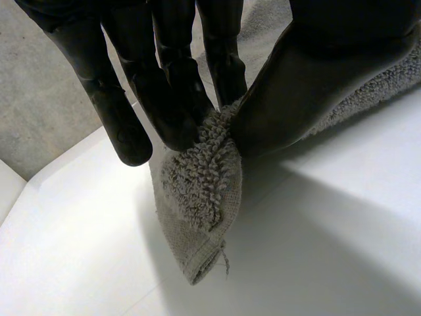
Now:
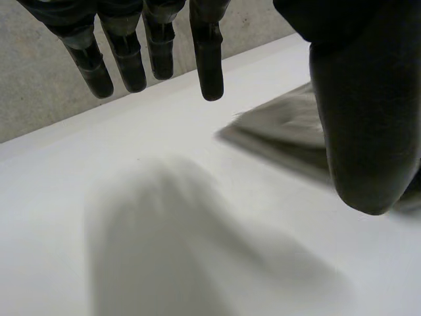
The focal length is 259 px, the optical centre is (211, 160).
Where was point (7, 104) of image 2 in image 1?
[70, 109]
